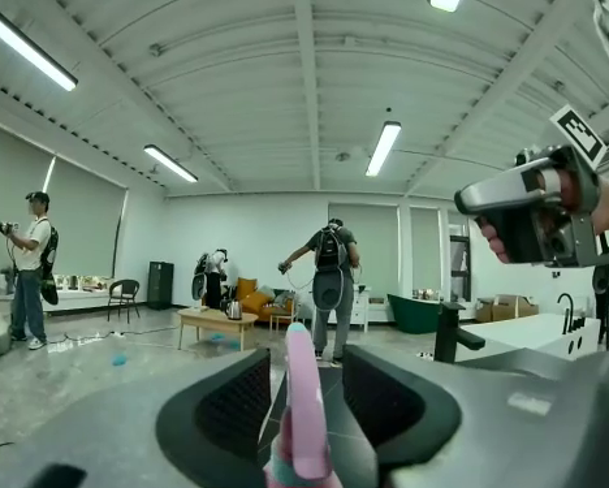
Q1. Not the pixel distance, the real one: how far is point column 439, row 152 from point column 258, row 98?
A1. Just about 269 centimetres.

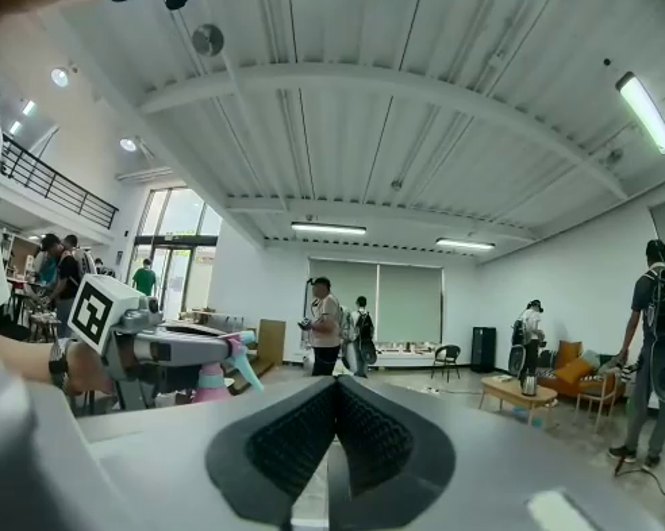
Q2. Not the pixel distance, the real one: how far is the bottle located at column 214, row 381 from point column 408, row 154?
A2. Just about 244 centimetres.

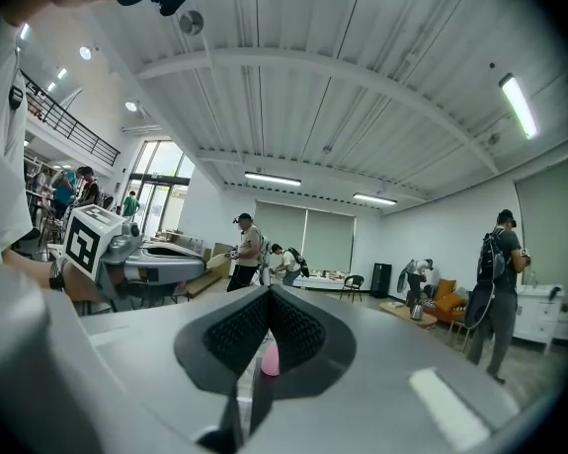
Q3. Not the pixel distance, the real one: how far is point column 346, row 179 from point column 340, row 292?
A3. Just about 335 centimetres.

